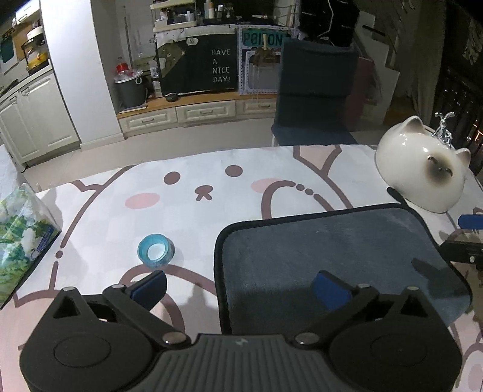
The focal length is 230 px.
<question>Jaw opening for the blue tape roll located at (x=151, y=240)?</question>
<answer>3.8cm</answer>
<question>Guess how far the blue tape roll located at (x=151, y=240) is from the lens.</question>
<answer>23.7cm</answer>
